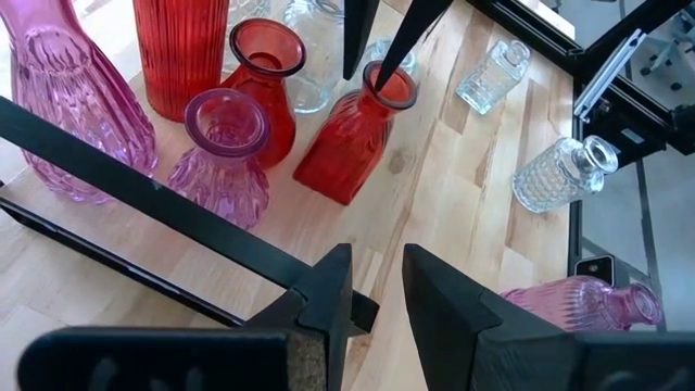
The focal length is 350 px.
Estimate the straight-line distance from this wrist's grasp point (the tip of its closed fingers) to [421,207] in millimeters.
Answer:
282

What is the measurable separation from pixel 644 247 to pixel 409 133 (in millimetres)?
2312

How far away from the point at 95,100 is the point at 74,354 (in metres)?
0.19

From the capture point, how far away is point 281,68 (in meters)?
0.19

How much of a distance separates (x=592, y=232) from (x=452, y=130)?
1873 millimetres

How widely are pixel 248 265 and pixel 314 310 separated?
2.21 inches

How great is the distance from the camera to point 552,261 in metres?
0.43

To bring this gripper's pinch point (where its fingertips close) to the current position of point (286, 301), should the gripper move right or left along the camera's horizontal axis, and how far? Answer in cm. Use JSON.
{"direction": "left", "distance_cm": 2.2}

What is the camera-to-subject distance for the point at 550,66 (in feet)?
2.08

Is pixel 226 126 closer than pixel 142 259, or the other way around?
pixel 226 126

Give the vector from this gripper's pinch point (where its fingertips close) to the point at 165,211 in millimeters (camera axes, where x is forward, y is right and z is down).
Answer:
(2, -69, -15)

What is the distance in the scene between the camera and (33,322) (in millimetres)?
225

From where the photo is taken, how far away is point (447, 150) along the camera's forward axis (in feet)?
1.44

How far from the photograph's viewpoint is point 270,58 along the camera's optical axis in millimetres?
213

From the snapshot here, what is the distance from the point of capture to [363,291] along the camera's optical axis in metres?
0.32

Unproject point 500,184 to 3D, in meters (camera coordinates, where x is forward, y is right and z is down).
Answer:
(0.448, 0.192, -0.018)

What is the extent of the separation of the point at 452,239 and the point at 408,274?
0.30 m

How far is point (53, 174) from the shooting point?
0.19 m

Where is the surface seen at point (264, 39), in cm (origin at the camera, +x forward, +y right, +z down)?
(20.8, -5.1, -9.4)

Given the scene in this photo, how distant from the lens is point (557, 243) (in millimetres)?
441

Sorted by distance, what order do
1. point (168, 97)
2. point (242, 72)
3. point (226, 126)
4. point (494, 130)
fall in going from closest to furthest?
point (226, 126) → point (242, 72) → point (168, 97) → point (494, 130)

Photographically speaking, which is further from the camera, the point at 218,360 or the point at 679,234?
the point at 679,234

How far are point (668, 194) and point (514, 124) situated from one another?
8.743 feet

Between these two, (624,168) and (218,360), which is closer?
(218,360)

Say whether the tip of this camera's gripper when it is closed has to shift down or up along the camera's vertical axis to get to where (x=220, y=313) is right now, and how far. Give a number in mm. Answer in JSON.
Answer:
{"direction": "down", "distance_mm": 56}

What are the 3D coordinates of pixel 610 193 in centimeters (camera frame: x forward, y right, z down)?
(211.0, 158.1, -2.8)

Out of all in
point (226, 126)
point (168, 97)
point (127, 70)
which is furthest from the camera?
point (127, 70)
